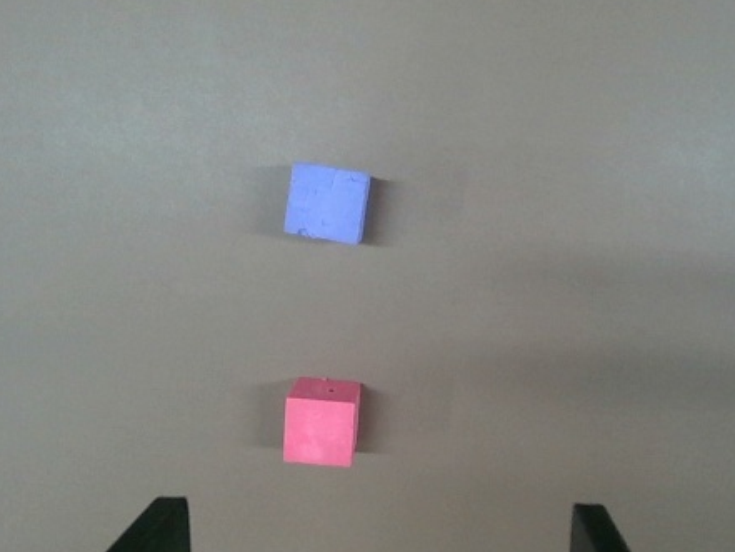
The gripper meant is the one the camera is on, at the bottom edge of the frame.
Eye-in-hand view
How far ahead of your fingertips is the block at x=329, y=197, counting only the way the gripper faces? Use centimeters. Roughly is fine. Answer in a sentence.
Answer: Measured along the approach axis, the fingertips are short of the block at x=329, y=197 by 37 cm.
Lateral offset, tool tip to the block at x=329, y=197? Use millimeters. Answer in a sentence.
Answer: Measured sideways from the fingers, the position of the block at x=329, y=197 is 66 mm left.
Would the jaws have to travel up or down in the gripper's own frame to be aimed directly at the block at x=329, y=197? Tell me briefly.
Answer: The gripper should go up.
